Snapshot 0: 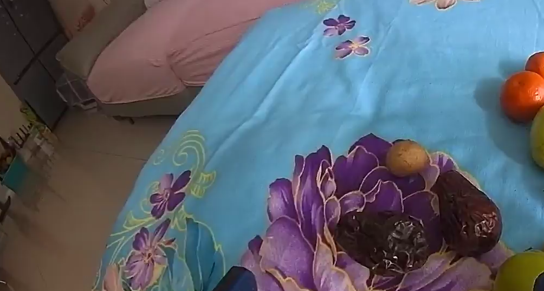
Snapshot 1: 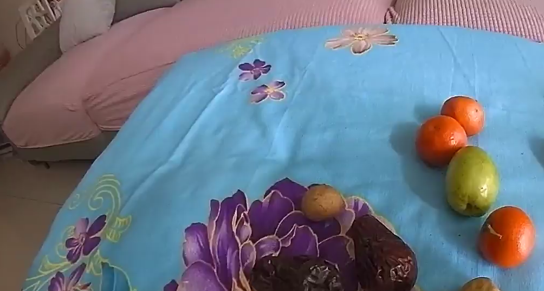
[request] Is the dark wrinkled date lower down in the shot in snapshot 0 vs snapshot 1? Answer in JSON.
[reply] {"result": "no"}
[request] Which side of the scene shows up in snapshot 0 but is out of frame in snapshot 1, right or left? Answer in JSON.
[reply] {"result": "left"}
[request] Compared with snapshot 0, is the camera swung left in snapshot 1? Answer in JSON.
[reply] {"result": "no"}
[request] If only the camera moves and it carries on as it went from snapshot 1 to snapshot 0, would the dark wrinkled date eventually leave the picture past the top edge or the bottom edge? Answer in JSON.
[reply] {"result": "the top edge"}
